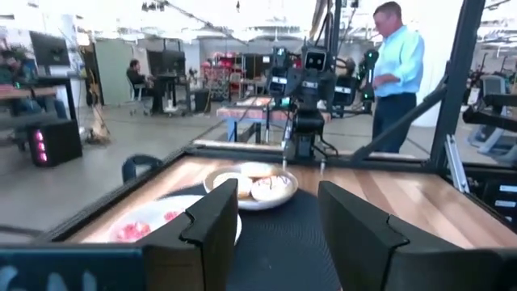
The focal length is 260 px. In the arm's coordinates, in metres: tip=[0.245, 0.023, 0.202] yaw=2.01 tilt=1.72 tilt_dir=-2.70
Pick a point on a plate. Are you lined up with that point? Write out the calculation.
Plate: at (248, 204)
Spot straight below the gripper: below the image
Gap right in the image ~ -0.031 m
Gap up in the image ~ 0.338 m
Image right, in the arm's axes = (cos(yaw), sin(yaw)) = (cos(2.01), sin(2.01)) = (-0.425, 0.905)
Image up, in the arm's axes = (-sin(yaw), cos(yaw)) = (-0.905, -0.425)
Move = gap right * image right + gap up * image up = -0.031 * (-0.425, 0.905) + 0.338 * (-0.905, -0.425) = (-0.293, -0.172) m
Target = tip + move = (0.245, 0.023) + (-0.293, -0.172) = (-0.048, -0.149) m
Distance to move = sqrt((-0.293)**2 + (-0.172)**2) = 0.340 m
Lined up (within 0.02 m)? 0.340 >= 0.02, so no
